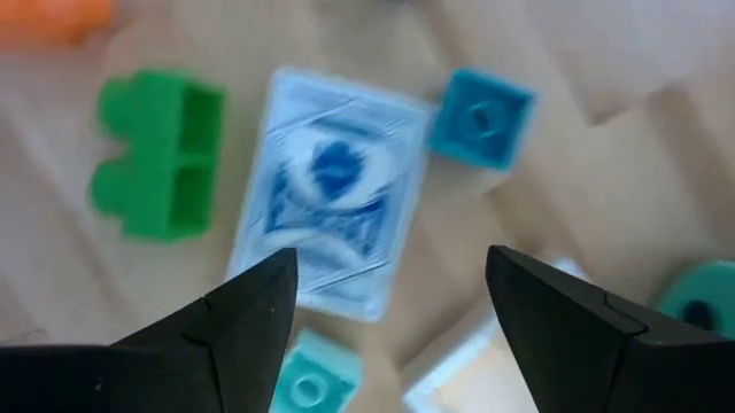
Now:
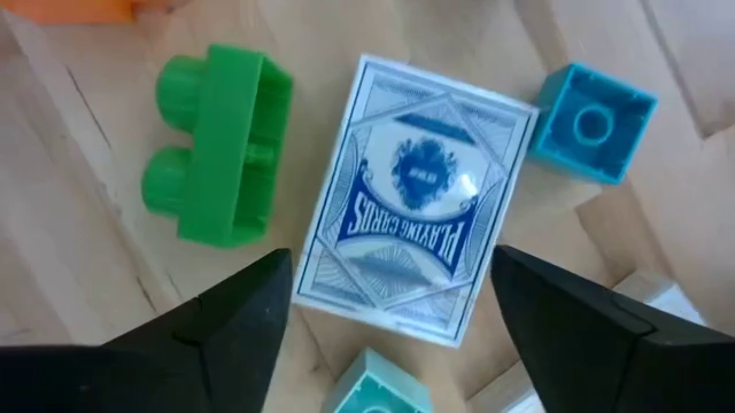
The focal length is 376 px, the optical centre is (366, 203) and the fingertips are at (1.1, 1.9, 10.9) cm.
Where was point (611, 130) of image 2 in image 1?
[501, 123]
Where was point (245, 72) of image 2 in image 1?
[168, 96]
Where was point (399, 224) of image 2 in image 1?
[318, 215]
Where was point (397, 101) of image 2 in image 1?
[309, 110]
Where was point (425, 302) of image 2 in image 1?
[346, 283]
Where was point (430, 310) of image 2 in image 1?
[351, 289]
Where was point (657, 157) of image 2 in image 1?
[553, 144]
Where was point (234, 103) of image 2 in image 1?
[161, 122]
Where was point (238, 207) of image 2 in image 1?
[174, 207]
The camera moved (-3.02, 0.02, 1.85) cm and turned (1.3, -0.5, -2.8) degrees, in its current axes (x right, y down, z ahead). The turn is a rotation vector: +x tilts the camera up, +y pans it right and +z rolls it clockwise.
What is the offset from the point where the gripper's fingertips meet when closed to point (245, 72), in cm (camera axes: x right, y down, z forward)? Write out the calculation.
Same point in image 1: (168, 96)
Lens distortion: small
With the camera's turn undone = (168, 96) rotated by (-1.3, 0.5, 2.8) degrees = (179, 96)
Parallax in x = 179 - 245 = -66 px
Pixels from centre = 179 - 366 = -187 px
Depth = (focal length × move right - pixels from centre × move ahead) / parallax = (376 × (-3.02) - (-187) × 1.85) / (-66) = (-1135.52 - (-345.95)) / (-66) = -789.57 / (-66) = 12.0 cm
Right of the camera = (x - centre x) × depth / focal length = (245 - 366) × 12.0 / 376 = -3.9 cm
Down from the camera = (y - centre y) × depth / focal length = (72 - 203) × 12.0 / 376 = -4.2 cm
Offset = (right, down, depth) - fingertips = (-3.9, -4.2, 12.0) - (1.1, 1.9, 10.9) = (-5.0, -6.1, 1.1) cm
Between the fingers? no
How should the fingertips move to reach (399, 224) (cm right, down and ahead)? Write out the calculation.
Same point in image 1: (318, 215)
Lens distortion: small
With the camera's turn undone = (318, 215) rotated by (-1.3, 0.5, 2.8) degrees = (321, 221)
Parallax in x = 321 - 399 = -78 px
Pixels from centre = 321 - 366 = -45 px
Depth = (focal length × move right - pixels from centre × move ahead) / parallax = (376 × (-3.02) - (-45) × 1.85) / (-78) = (-1135.52 - (-83.25)) / (-78) = -1052.27 / (-78) = 13.5 cm
Right of the camera = (x - centre x) × depth / focal length = (399 - 366) × 13.5 / 376 = 1.2 cm
Down from the camera = (y - centre y) × depth / focal length = (224 - 203) × 13.5 / 376 = 0.8 cm
Offset = (right, down, depth) - fingertips = (1.2, 0.8, 13.5) - (1.1, 1.9, 10.9) = (0.1, -1.1, 2.6) cm
Between the fingers? no
